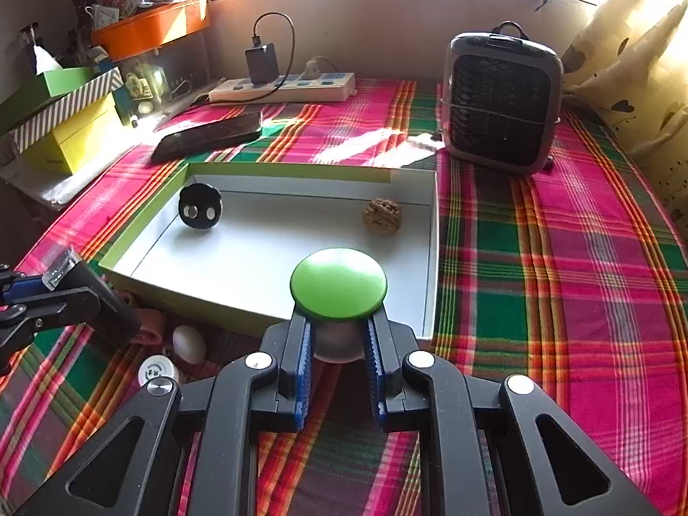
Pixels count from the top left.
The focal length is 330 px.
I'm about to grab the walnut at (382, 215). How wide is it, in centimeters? About 2.9 centimeters
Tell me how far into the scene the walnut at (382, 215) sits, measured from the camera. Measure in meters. About 0.238 meters
